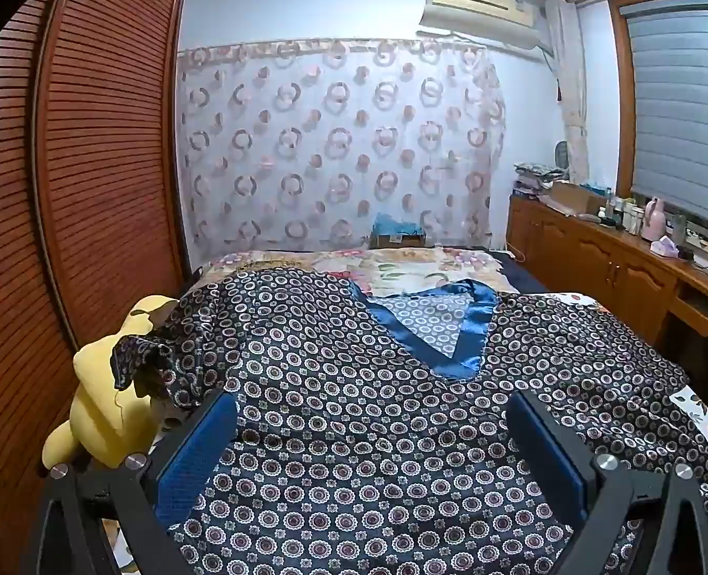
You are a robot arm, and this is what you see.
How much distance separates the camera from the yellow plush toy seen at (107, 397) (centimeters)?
33.9
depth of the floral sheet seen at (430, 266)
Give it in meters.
1.287
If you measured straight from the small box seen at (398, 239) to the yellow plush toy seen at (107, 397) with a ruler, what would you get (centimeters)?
173.3
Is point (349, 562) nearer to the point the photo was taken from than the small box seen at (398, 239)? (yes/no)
yes
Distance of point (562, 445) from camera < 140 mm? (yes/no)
yes
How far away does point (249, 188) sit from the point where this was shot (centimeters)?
191.4
